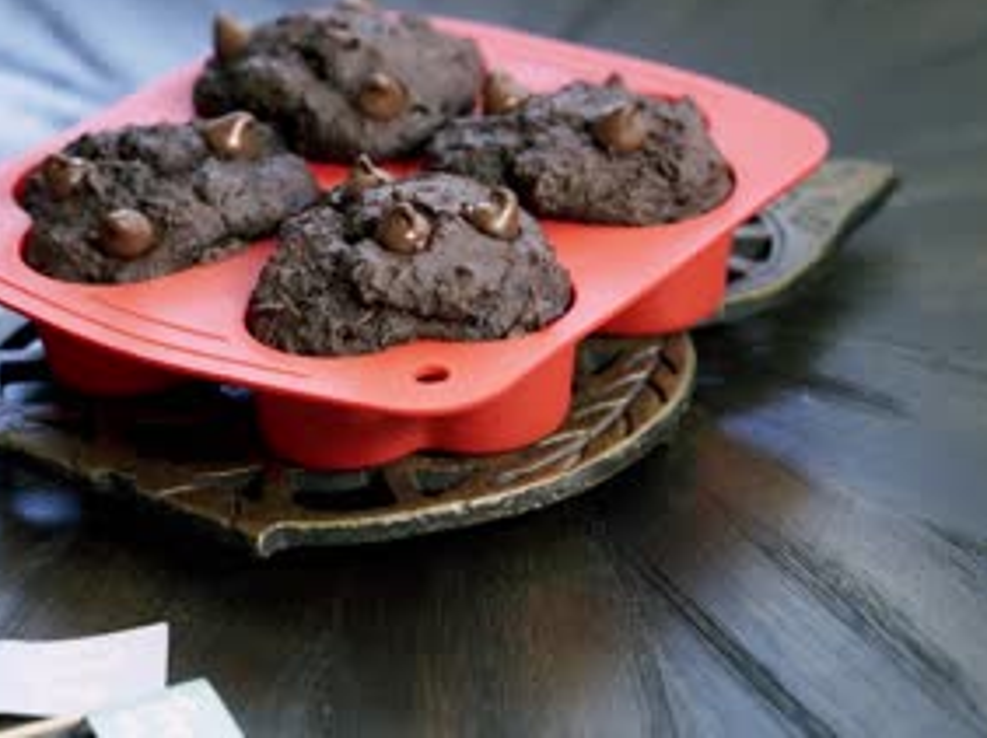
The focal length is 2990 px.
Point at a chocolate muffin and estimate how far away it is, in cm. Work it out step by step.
Location: (407, 267)
Edge pixels: (253, 292), (551, 253)
Size in pixels = sqrt((551 - 253)^2 + (292 - 253)^2) = 301 px
True size: about 6.8 cm
Depth = focal length * true size / size in pixels = 2990 * 6.8 / 301 = 67.5 cm
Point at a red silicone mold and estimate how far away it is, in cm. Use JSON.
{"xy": [404, 372], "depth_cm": 65.8}
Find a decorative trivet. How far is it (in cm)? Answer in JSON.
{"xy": [411, 491], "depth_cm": 67.5}
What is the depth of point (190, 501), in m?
0.67
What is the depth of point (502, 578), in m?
0.66
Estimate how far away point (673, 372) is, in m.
0.71
